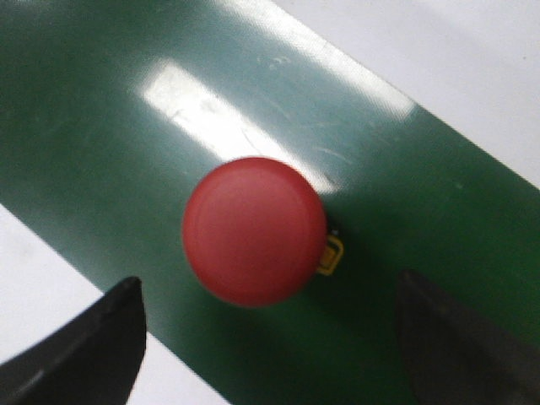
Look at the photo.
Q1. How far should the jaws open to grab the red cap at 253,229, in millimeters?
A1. Probably around 40 millimeters.

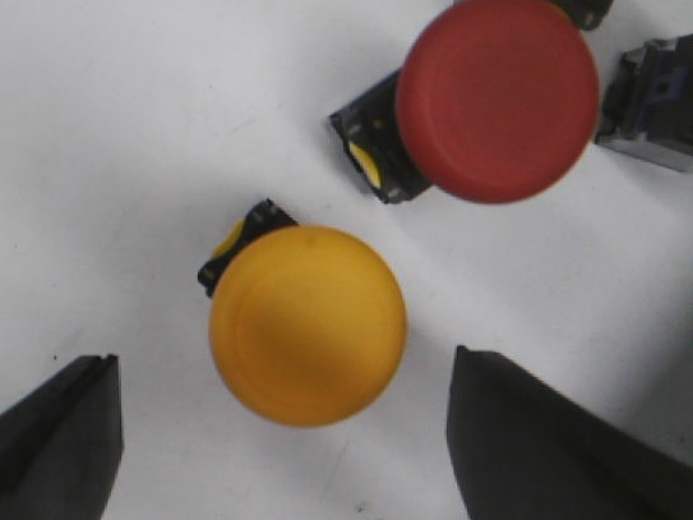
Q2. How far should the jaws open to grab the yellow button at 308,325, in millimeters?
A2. Probably around 38 millimeters.

